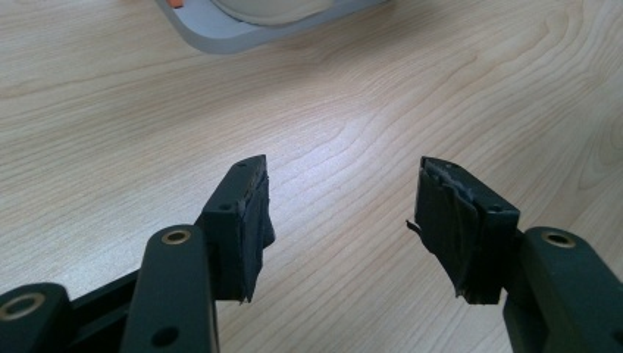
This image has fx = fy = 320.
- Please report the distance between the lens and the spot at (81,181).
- 14.2 centimeters
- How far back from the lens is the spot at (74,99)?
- 15.7 centimeters
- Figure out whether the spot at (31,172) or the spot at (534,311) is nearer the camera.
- the spot at (534,311)
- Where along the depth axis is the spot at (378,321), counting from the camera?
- 15.3 centimeters
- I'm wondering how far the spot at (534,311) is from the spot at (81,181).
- 17.0 centimeters
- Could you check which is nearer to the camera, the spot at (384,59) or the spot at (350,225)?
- the spot at (350,225)
